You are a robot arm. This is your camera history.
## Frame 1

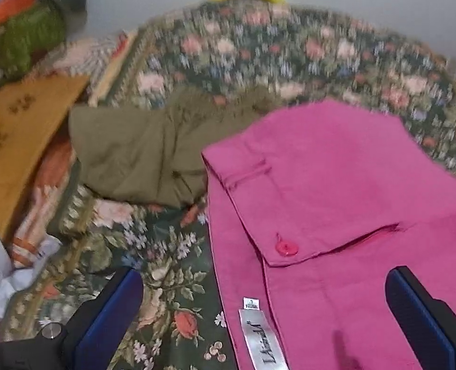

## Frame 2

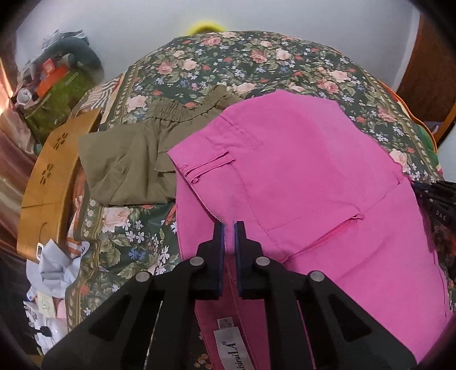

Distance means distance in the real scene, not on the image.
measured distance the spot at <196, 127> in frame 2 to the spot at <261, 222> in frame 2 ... 21.2 cm
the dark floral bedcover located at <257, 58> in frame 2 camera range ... 39.3 cm
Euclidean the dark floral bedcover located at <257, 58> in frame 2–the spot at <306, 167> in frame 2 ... 40.6 cm
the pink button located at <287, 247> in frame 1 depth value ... 21.6 cm
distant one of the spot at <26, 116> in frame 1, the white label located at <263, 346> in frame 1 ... The spot at <26, 116> in frame 1
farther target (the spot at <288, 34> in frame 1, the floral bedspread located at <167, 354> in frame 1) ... The spot at <288, 34> in frame 1
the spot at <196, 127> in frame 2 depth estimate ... 28.5 cm
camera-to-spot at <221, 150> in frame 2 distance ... 17.6 cm
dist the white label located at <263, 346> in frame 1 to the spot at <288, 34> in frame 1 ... 61.2 cm
